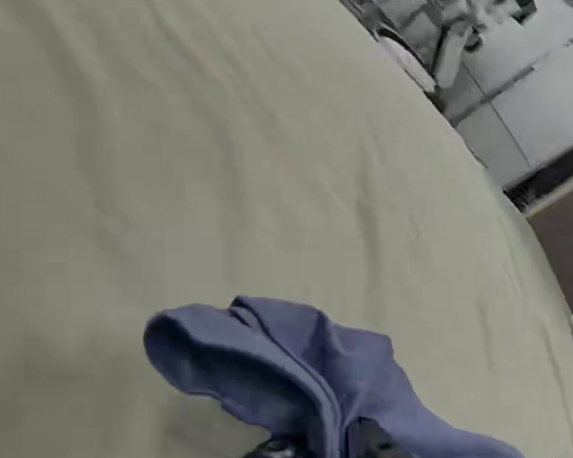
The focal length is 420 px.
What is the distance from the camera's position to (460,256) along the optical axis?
481 mm

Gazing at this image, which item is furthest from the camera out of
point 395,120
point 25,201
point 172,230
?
point 395,120

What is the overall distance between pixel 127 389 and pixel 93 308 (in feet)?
0.095

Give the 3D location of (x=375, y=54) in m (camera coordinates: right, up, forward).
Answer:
(0.186, 0.381, 0.850)

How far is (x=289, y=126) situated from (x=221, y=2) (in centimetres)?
15.8

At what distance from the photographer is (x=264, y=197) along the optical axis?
24.3cm

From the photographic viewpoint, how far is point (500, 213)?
972 mm

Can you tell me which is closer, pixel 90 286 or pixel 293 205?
pixel 90 286

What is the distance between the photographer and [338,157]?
357 millimetres

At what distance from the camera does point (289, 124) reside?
0.320 m

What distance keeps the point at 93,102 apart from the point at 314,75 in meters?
0.305

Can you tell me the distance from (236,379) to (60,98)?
14.3 cm

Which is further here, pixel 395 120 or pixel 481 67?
pixel 481 67

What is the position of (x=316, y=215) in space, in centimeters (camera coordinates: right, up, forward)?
(2.0, 0.9, 27.5)

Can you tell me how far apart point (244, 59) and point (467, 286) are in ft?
1.088

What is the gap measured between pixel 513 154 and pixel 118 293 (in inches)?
130.62

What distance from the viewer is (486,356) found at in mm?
371

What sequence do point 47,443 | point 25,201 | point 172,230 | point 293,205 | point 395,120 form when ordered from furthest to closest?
point 395,120 → point 293,205 → point 172,230 → point 25,201 → point 47,443

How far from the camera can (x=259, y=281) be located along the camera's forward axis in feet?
0.656

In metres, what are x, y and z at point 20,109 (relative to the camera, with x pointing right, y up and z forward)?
(-0.110, 0.049, 0.147)

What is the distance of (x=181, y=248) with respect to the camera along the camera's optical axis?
176mm

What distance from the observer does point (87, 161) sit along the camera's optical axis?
163 millimetres
